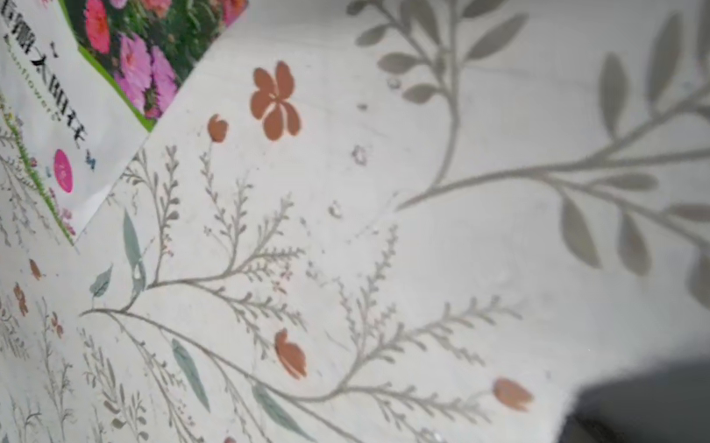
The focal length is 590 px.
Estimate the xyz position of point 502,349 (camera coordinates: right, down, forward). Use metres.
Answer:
(0.024, 0.019, 0.109)

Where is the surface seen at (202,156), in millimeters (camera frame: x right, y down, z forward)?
(-41, -16, 150)

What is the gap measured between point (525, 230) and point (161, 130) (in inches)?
4.07

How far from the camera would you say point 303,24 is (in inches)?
4.46

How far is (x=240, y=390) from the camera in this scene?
0.563 feet

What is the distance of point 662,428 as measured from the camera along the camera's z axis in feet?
0.316

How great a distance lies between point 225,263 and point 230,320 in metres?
0.016

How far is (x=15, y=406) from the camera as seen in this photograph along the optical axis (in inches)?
13.80

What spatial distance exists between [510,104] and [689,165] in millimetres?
24

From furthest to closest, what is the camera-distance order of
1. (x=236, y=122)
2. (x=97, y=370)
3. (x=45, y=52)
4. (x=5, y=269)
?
(x=5, y=269) > (x=97, y=370) > (x=45, y=52) > (x=236, y=122)

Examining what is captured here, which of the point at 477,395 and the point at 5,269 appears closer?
the point at 477,395

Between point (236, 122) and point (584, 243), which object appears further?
point (236, 122)

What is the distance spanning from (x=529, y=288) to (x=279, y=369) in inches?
2.98

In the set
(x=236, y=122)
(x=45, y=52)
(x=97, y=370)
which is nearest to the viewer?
(x=236, y=122)

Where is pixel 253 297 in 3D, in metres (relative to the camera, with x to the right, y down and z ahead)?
(-0.027, 0.017, 0.154)

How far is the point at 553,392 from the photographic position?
0.106m

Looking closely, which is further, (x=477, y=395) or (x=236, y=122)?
(x=236, y=122)

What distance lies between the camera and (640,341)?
0.307 ft

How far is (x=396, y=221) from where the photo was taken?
0.377 ft

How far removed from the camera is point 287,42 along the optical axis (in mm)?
117

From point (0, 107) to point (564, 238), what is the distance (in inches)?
9.34

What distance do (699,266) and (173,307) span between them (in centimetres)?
14.3

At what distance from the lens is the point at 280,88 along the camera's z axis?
0.123 meters
